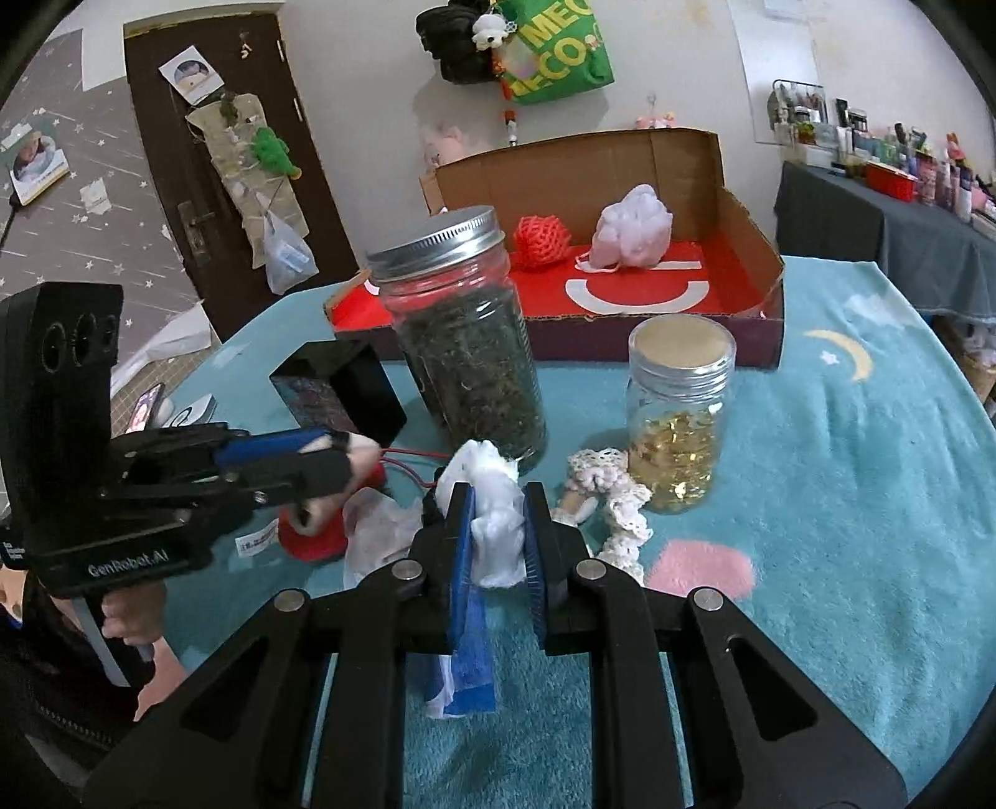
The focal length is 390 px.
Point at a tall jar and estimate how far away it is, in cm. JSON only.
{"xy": [447, 290], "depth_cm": 13.7}
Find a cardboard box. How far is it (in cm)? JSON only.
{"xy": [582, 324], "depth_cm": 22.8}
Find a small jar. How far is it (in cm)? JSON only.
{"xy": [683, 358], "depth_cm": 11.7}
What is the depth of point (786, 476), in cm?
14.5
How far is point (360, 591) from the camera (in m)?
0.07
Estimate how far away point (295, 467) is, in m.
0.13
